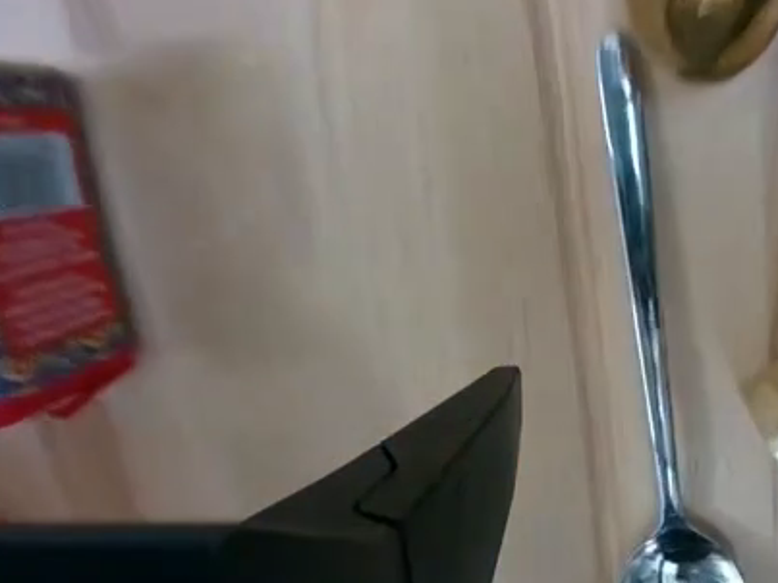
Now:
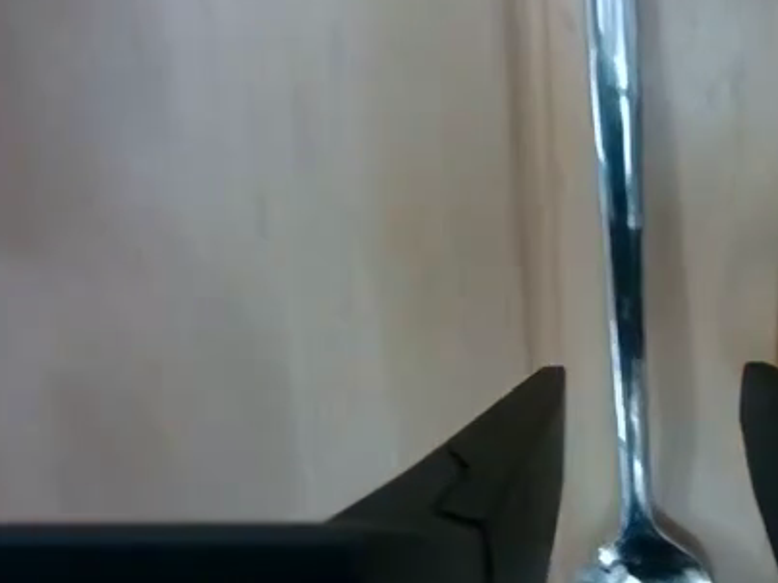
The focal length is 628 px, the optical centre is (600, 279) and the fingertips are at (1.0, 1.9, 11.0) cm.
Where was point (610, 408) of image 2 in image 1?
[643, 417]
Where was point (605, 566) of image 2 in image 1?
[648, 554]
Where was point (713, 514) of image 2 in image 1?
[731, 508]
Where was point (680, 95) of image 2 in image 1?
[681, 182]
